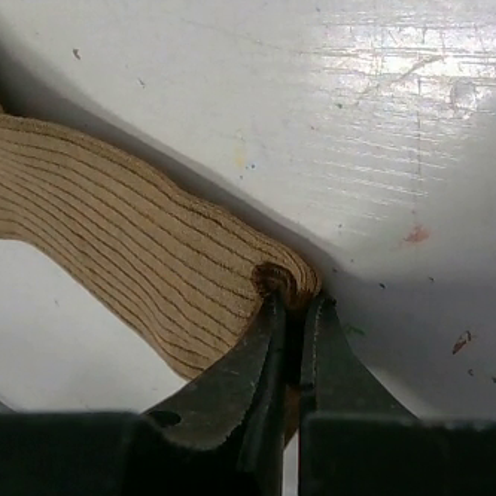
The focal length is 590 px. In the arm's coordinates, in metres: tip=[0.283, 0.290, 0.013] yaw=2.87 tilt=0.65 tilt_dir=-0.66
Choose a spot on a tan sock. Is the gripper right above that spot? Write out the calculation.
Tan sock: at (166, 256)
Going straight down, the gripper lands at: (310, 301)
Gap right in the image ~ -0.046 m
Gap up in the image ~ -0.001 m
Image right, in the arm's axes = (cos(yaw), sin(yaw)) = (cos(2.87), sin(2.87)) = (-0.963, 0.268)
Image up, in the arm's axes = (-sin(yaw), cos(yaw)) = (-0.268, -0.963)
Move = gap right * image right + gap up * image up = -0.046 * (-0.963, 0.268) + (-0.001) * (-0.268, -0.963) = (0.045, -0.011) m
Goal = tip + move = (0.283, 0.290) + (0.045, -0.011) = (0.328, 0.279) m
Length of the move = sqrt(0.045**2 + (-0.011)**2) = 0.046 m
Lined up (within 0.02 m)? 0.046 >= 0.02, so no
